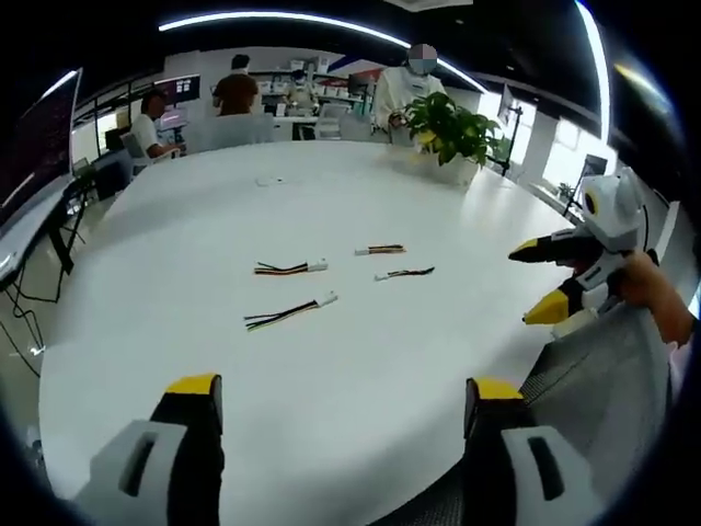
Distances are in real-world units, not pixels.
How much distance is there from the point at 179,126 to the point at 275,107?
2.695 m

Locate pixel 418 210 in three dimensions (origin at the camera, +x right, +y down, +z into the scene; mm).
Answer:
(155, -135, 474)

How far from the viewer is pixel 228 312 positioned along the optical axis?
214mm

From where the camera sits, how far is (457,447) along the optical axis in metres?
0.135

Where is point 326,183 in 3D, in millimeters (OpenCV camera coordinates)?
(-51, -216, 529)

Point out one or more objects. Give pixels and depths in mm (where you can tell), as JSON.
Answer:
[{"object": "striped cable", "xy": [380, 250]}, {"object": "dark cable", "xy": [405, 273]}, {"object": "round white table", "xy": [360, 438], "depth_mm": 142}, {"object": "potted plant", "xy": [451, 129], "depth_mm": 583}]

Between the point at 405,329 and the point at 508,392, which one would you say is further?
the point at 405,329

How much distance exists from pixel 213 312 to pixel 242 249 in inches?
4.44

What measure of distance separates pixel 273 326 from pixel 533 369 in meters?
0.309

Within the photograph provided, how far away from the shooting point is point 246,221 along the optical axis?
0.351m

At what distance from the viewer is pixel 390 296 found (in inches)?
10.42

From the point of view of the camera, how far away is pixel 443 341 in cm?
22.3

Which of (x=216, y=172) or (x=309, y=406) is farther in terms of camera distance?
(x=216, y=172)

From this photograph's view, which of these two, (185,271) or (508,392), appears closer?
(508,392)

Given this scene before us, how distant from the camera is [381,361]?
0.653 ft

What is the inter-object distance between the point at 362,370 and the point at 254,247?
0.715ft

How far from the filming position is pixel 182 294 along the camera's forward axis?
21.9cm

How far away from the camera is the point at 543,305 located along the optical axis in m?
0.156
